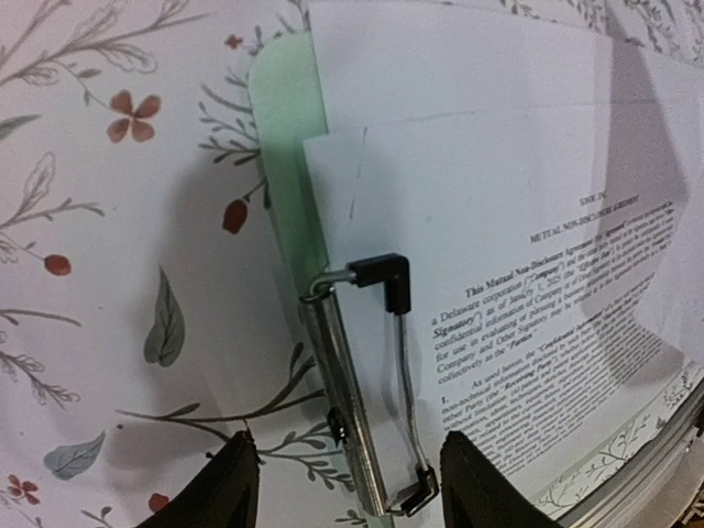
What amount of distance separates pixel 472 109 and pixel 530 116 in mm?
24

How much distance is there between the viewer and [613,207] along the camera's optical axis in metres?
0.128

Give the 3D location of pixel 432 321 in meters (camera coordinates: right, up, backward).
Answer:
(0.025, -0.019, -0.108)

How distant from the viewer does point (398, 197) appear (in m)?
0.098

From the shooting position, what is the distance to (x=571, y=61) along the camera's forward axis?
10.9 centimetres

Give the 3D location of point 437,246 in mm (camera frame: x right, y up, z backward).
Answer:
(25, 3, -104)

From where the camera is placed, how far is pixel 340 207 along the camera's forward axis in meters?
0.095

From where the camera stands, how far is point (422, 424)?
115 millimetres

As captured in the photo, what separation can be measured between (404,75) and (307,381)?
9.0cm

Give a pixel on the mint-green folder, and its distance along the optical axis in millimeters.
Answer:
(284, 121), 87 millimeters

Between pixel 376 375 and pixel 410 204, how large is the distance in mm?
50

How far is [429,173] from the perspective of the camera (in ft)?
0.324

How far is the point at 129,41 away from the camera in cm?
7.0

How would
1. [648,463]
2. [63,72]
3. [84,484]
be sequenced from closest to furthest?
[63,72], [84,484], [648,463]

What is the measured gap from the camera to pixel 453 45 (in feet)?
0.311

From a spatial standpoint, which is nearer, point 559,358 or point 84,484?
point 84,484

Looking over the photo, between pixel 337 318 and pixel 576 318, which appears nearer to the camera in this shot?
pixel 337 318
